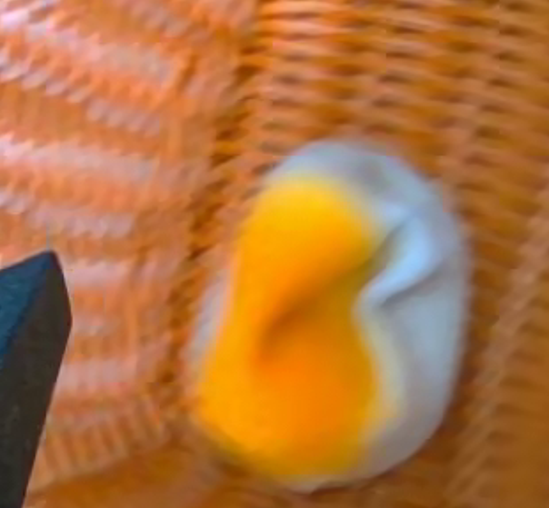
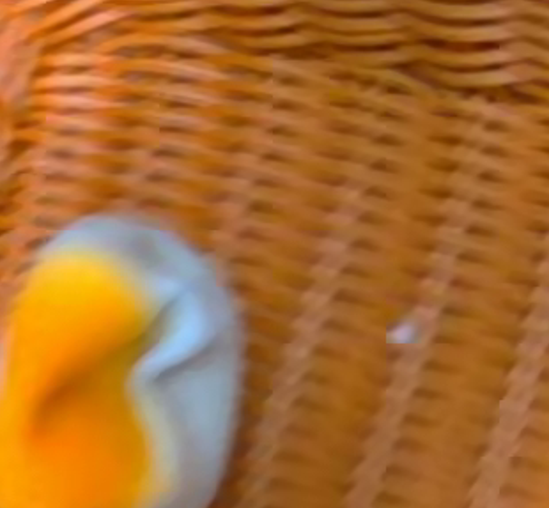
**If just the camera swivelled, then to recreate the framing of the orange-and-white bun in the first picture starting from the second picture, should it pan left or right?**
Left.

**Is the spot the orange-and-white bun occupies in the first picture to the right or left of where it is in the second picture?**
Right.

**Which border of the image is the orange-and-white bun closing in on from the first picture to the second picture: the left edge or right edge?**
Left edge.

